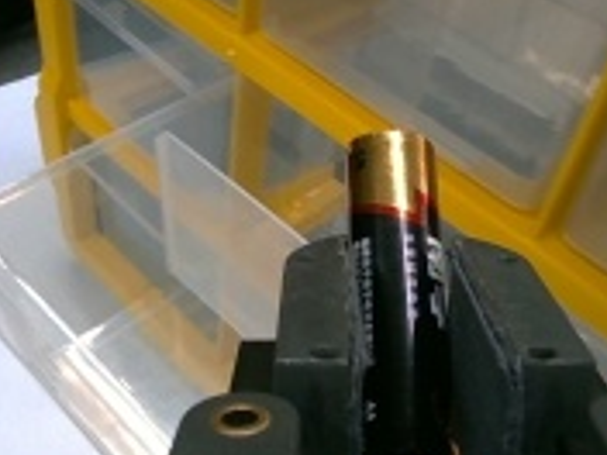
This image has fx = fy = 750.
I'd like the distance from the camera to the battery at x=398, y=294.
I'd say 106 mm.
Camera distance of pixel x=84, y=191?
About 244 mm from the camera.
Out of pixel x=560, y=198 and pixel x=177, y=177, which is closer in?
Pixel x=560, y=198, by the look of it.
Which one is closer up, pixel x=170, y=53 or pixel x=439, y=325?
The nearer one is pixel x=439, y=325.
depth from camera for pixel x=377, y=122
228 mm from the camera.
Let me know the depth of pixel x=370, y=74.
Roughly 224 mm.
